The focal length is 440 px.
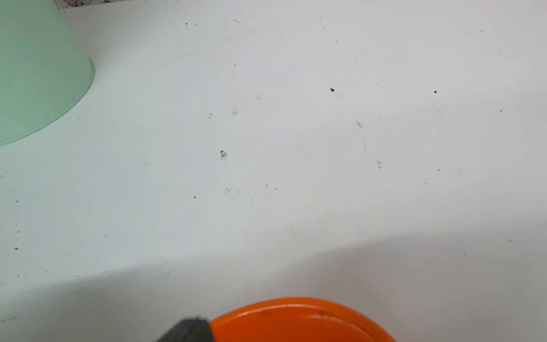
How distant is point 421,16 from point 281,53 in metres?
0.129

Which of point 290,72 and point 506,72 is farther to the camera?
point 290,72

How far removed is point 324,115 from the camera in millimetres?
321

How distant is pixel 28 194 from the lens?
338mm

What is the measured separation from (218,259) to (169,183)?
0.066 m

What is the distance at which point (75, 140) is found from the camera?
14.20 inches

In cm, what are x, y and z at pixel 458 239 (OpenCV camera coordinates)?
(10.3, 3.7, 23.7)

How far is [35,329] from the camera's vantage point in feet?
0.908

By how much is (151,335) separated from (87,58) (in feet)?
0.763

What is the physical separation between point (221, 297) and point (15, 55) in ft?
0.685

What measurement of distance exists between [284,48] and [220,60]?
2.08 inches

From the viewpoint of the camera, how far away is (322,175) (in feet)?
0.948

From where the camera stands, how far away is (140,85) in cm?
38.7

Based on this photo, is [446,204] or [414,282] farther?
[446,204]

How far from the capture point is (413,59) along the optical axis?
0.335m

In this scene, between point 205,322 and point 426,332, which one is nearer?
point 205,322

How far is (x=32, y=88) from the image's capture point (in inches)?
14.13

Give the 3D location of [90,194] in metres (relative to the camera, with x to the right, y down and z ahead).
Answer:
(-0.105, 0.010, 0.325)

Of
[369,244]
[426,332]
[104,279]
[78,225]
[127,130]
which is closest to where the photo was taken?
[426,332]

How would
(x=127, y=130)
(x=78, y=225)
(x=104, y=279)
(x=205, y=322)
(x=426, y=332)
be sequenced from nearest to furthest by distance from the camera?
(x=205, y=322) → (x=426, y=332) → (x=104, y=279) → (x=78, y=225) → (x=127, y=130)

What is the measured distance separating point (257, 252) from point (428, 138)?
0.125 m

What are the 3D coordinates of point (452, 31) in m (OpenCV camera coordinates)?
(0.151, -0.111, 0.345)

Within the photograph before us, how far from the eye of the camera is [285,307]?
17.5 centimetres
